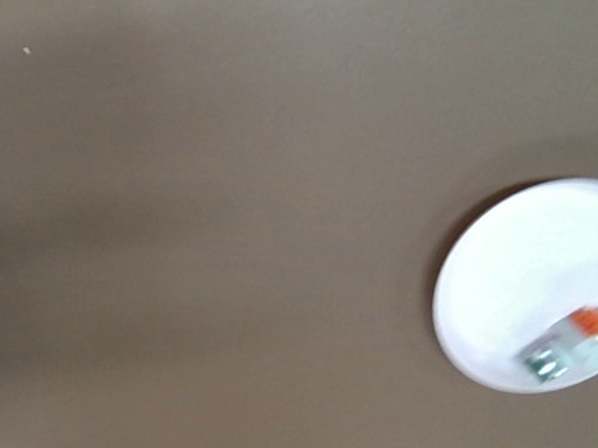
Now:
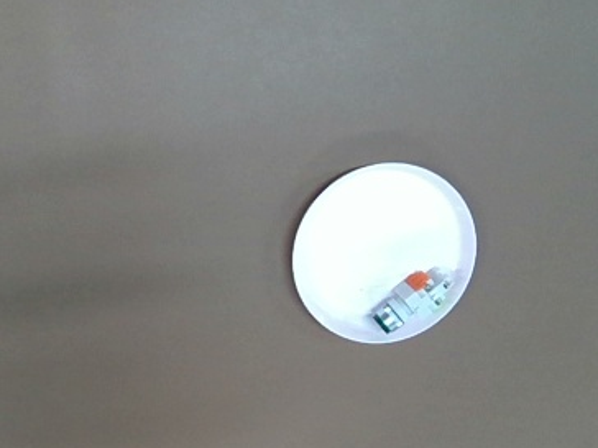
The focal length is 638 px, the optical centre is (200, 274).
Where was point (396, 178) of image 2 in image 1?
[581, 198]
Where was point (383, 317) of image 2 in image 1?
[538, 363]
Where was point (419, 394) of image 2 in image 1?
[567, 443]
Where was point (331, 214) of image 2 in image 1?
[487, 239]
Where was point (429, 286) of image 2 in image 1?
out of view
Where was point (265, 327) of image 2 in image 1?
[391, 367]
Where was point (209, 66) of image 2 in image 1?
[348, 53]
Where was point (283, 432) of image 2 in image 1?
out of view
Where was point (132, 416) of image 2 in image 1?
out of view
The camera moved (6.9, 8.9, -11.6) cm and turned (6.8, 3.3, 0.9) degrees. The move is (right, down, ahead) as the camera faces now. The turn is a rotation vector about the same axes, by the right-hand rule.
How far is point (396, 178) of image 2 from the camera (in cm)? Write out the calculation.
In image 1: (581, 198)
Lens distortion: small
Without the rotation = (581, 198) rotated by (-6.8, -3.3, -0.9) degrees = (530, 270)
Disparity in x = 530 - 396 = 134 px
Pixels from centre = 530 - 200 = 330 px
Depth = (focal length * move right - pixels from centre * move ahead) / disparity = (638 * 6.9 - 330 * (-11.6)) / 134 = (4402.2 - (-3828)) / 134 = 8230.2 / 134 = 61.4 cm
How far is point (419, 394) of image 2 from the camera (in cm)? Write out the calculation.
In image 1: (567, 443)
Lens distortion: small
Without the rotation = (567, 443) rotated by (-6.8, -3.3, -0.9) degrees = (536, 515)
Disparity in y = 515 - 394 = 121 px
Pixels from centre = 515 - 274 = 241 px
Depth = (focal length * move down - pixels from centre * move ahead) / disparity = (638 * 8.9 - 241 * (-11.6)) / 121 = (5678.2 - (-2795.6)) / 121 = 8473.8 / 121 = 70.0 cm
